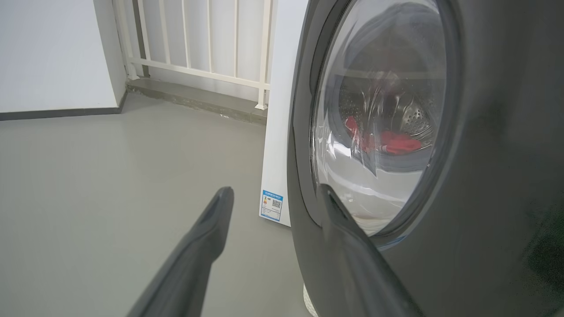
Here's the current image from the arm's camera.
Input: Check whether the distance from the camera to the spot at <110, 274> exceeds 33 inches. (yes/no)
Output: No.
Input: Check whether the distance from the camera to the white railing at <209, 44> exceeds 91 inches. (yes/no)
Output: No.
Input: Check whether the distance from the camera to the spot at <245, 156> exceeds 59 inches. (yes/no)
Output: No.
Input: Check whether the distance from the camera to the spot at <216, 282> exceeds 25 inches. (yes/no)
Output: No.
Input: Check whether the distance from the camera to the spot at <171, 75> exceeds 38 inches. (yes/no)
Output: Yes.
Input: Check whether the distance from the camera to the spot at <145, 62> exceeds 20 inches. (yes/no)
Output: Yes.
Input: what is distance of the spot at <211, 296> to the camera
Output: 18.1 inches.
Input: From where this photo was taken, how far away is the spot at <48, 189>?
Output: 25.2 inches.
